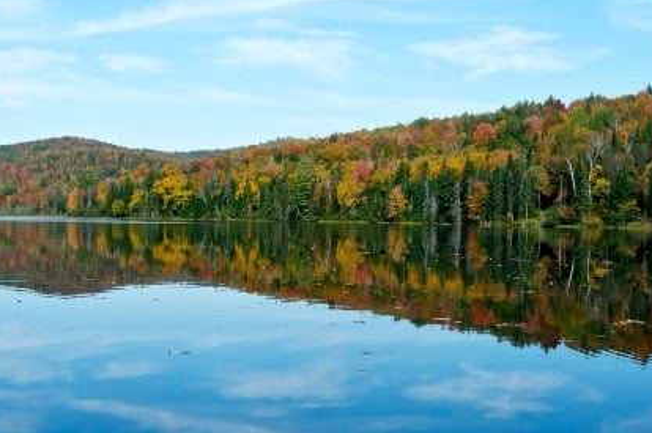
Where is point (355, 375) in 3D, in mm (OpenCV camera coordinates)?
(554, 3039, 16228)

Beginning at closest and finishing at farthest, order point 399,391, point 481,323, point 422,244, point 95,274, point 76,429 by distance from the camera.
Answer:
point 76,429, point 399,391, point 481,323, point 95,274, point 422,244

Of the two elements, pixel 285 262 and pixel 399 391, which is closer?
pixel 399 391

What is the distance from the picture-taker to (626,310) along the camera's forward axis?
2579 cm

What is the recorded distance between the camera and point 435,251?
55.8 meters

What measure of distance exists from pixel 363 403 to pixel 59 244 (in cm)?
4988

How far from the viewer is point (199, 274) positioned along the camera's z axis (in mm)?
36895

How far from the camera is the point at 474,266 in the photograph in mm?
41655

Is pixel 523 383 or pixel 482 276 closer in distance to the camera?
pixel 523 383

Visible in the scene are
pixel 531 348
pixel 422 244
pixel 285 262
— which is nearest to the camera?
pixel 531 348

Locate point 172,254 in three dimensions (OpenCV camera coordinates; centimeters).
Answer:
(-924, 228, 5093)

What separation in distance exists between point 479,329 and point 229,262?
2518cm

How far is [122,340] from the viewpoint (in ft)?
63.7

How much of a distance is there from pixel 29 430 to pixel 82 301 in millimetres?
14897

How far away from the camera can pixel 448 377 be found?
16.1 meters

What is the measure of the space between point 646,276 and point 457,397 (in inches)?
1009

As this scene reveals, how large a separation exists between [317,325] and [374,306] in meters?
4.46

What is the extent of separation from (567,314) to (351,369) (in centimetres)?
1038

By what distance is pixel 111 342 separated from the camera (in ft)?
62.9

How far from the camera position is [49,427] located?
40.2ft

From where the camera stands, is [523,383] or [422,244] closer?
[523,383]

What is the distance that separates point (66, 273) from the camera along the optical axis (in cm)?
3668

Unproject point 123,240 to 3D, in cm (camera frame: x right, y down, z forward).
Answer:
(-1659, 195, 6928)
